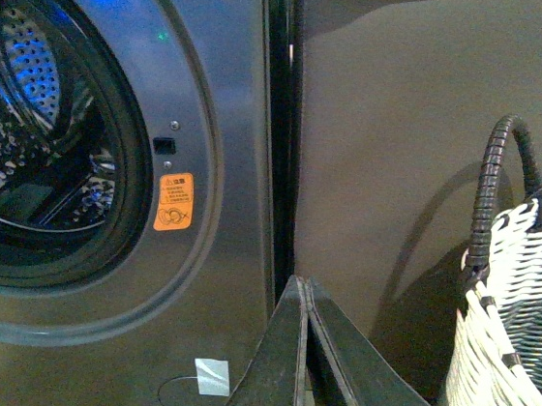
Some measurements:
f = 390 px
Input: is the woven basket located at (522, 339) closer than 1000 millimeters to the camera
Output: Yes
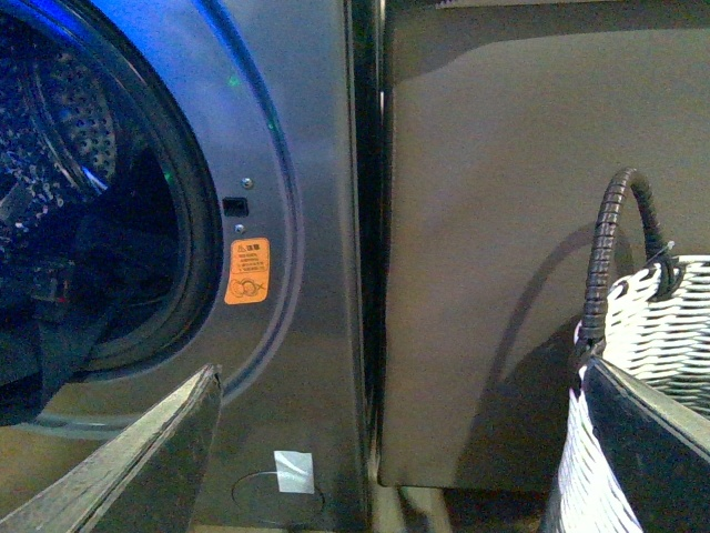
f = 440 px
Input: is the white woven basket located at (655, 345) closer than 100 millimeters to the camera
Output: No
